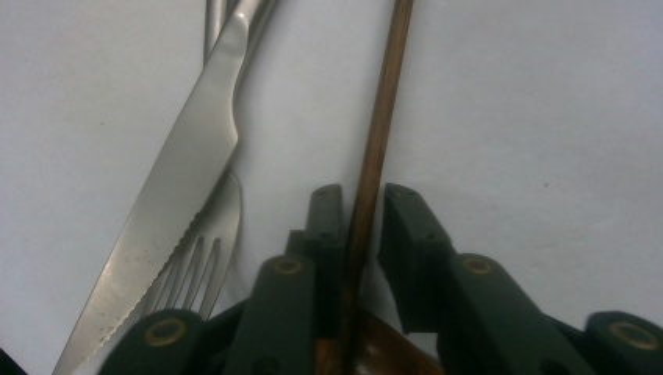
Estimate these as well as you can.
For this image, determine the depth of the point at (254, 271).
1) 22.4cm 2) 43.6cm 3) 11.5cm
3) 11.5cm
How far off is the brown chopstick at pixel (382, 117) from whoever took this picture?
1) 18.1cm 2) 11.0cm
2) 11.0cm
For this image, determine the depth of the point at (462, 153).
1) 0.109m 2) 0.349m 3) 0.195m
1) 0.109m
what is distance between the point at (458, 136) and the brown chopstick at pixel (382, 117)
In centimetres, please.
2.5cm.
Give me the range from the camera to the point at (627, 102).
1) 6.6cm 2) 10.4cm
2) 10.4cm
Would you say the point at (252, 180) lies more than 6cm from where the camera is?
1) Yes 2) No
1) Yes
